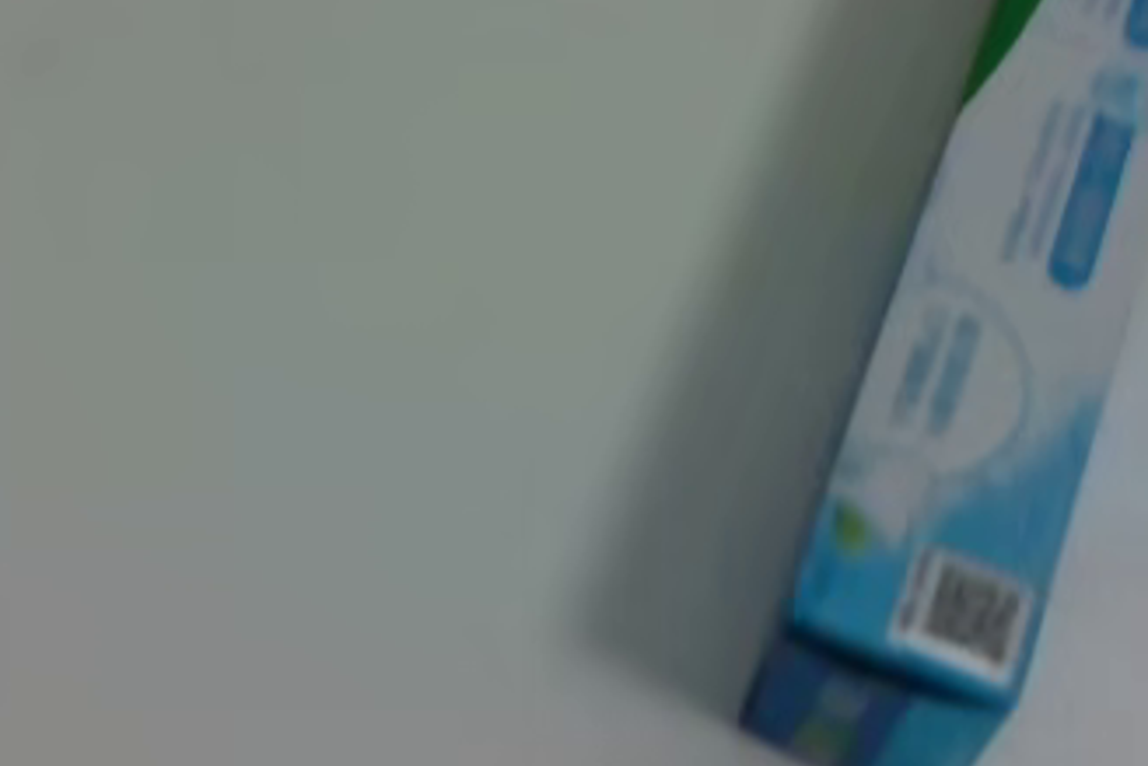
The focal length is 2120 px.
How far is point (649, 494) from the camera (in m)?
0.42
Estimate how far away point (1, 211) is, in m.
0.45
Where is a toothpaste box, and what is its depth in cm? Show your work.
Pixel: (1023, 243)
Opposite edges: (930, 206), (1141, 280)
Size in pixels = √((1141 - 930)² + (280 - 206)²) = 224 px
Physical size ≈ 4.0 cm
Distance = focal length · physical size / size in pixels = 2120 · 4.0 / 224 = 37.9 cm
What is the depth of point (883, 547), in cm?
35.7
